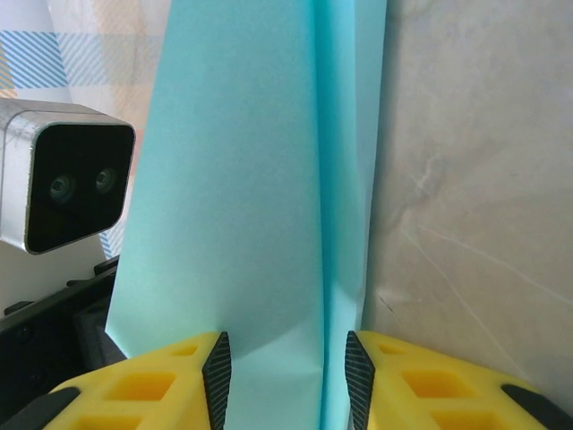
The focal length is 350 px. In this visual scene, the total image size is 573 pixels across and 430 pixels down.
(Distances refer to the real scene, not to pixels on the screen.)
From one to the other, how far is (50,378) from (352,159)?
0.113 meters

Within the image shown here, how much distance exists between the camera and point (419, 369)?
69 mm

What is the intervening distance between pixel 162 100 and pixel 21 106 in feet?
0.166

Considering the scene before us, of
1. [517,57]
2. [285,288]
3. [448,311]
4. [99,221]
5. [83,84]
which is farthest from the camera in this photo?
[83,84]

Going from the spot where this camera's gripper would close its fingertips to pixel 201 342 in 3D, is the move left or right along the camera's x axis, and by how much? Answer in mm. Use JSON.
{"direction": "left", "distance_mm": 20}

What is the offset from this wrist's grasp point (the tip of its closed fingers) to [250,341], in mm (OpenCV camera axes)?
(-11, 1, 8)

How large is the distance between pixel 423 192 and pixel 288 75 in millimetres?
41

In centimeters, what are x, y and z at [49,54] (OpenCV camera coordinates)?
(-39.8, -27.8, 59.6)

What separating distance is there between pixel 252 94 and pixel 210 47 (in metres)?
0.014

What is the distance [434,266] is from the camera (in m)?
0.073

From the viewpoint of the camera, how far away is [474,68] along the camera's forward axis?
0.189ft

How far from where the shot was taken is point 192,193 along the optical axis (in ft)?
0.293

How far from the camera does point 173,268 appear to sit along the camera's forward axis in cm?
9.4

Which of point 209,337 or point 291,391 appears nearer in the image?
point 209,337

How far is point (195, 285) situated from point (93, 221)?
53mm

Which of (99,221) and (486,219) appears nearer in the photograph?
(486,219)

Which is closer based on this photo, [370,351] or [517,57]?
[517,57]

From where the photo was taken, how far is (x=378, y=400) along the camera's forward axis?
0.064 m

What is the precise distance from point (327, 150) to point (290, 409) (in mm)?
81

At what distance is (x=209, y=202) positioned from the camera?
3.54 inches

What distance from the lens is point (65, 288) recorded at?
0.410 ft

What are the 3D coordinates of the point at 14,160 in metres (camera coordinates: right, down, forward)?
(-0.075, -0.016, 0.098)

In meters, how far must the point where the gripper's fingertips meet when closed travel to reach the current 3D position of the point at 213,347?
0.022

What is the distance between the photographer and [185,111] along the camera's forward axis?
8.5 cm

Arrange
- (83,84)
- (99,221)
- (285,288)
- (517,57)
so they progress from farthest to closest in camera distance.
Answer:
(83,84)
(99,221)
(285,288)
(517,57)

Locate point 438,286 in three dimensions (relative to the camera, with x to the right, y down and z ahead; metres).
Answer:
(0.033, 0.015, 0.074)

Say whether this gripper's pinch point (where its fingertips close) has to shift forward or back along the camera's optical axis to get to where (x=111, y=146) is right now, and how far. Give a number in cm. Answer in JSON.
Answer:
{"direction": "forward", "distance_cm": 2.6}
